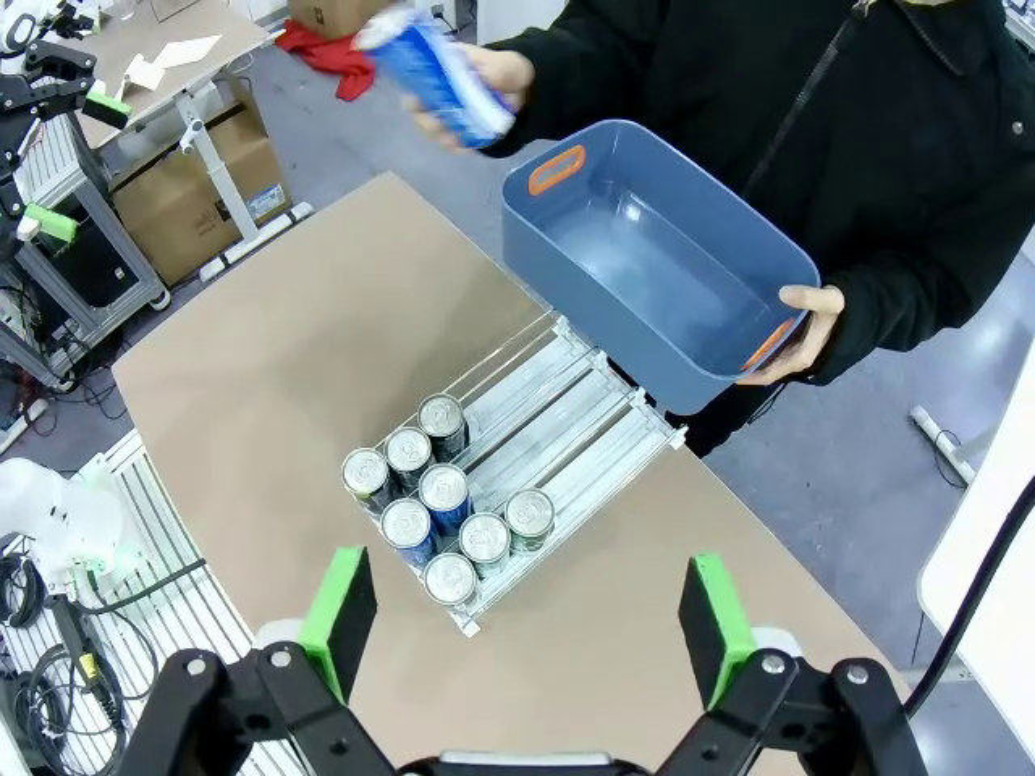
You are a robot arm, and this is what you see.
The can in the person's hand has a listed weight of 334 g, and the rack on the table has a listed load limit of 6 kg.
What's the distance from my viewpoint to the cans @ (439, 514)?
23.1 inches.
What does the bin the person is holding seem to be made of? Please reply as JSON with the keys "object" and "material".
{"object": "bin", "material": "plastic"}
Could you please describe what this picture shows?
A person in a dark jacket holds a bin in one hand and a can in the other beside a table, where a clear rack holds several drink cans in front of a pair of gripper jaws.
will need to grip the cans @ (439, 514), how wide is it
1.8 inches.
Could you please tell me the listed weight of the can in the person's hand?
The can's listed weight is 334 g.
